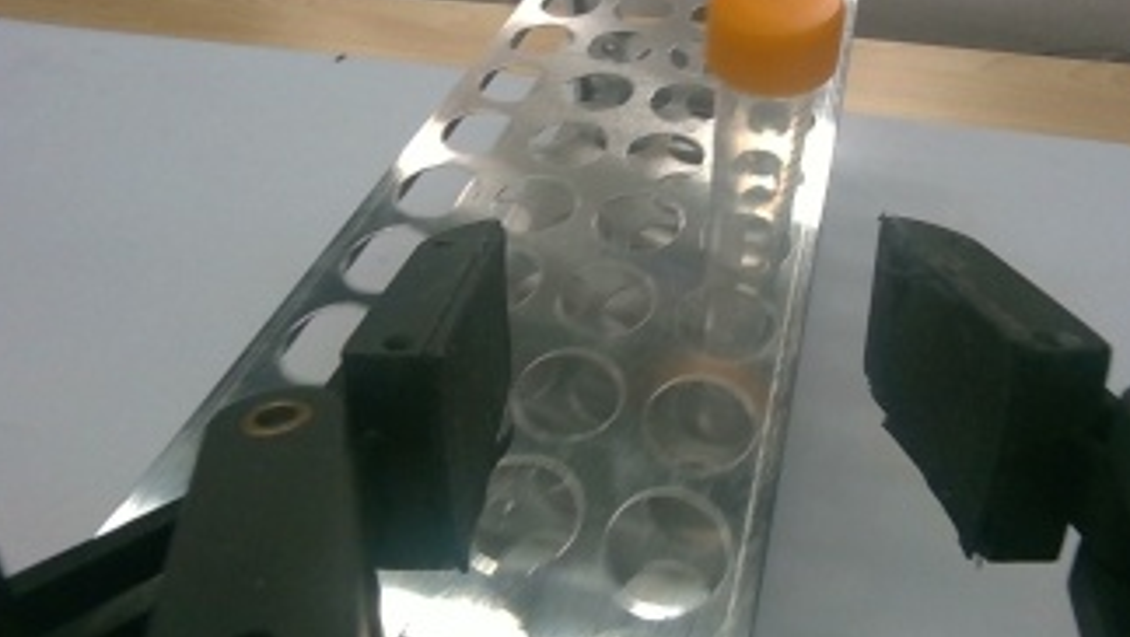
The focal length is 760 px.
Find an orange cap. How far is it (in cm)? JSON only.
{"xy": [774, 1], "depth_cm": 11.5}
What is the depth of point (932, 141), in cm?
30.7
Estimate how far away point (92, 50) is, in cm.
36.7
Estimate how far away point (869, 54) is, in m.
0.39
